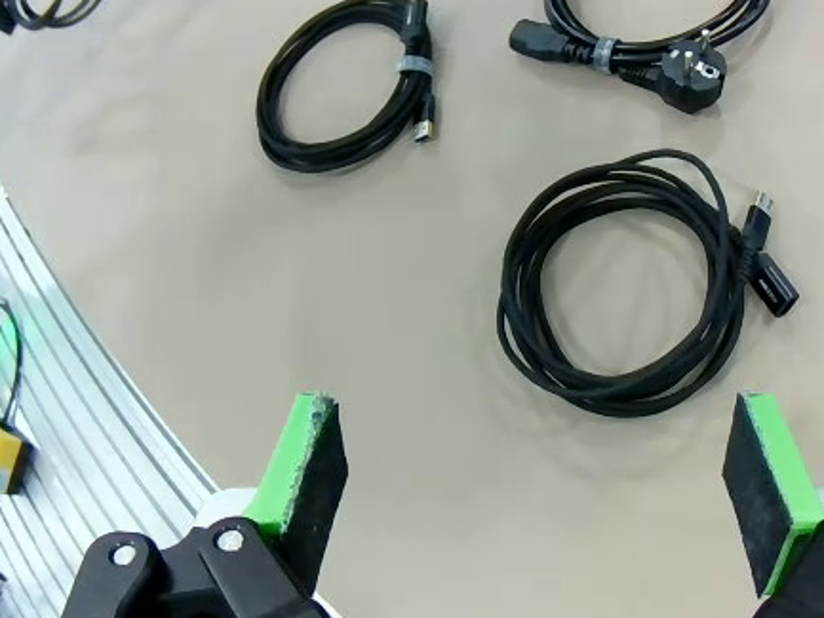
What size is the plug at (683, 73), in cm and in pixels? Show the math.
True size ≈ 3.7 cm
Endpoints: (661, 66), (723, 87)
Size in pixels = √((723 − 661)² + (87 − 66)²) = 65 px
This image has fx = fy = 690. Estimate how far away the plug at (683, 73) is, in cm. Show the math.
Depth = focal length × true size / size in pixels = 690 × 3.7 / 65 = 39.3 cm
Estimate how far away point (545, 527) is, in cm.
33.9
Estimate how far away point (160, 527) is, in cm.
57.7
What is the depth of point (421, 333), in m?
0.395
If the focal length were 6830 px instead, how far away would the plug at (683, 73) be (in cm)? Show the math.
Depth = focal length × true size / size in pixels = 6830 × 3.7 / 65 = 388.8 cm
